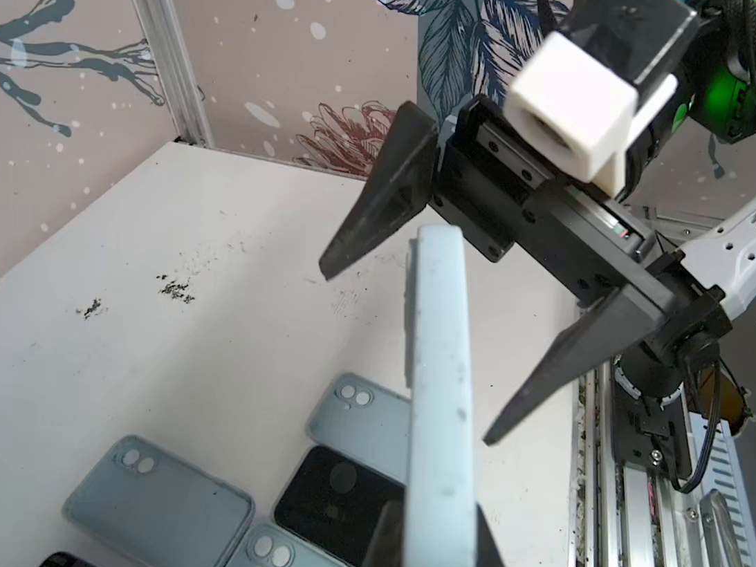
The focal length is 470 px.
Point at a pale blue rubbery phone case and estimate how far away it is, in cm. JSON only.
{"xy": [172, 517], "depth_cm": 40.0}
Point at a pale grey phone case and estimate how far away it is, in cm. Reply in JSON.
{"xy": [361, 416], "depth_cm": 47.6}
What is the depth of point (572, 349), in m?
0.182
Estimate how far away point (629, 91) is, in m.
0.127
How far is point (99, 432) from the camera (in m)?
0.451
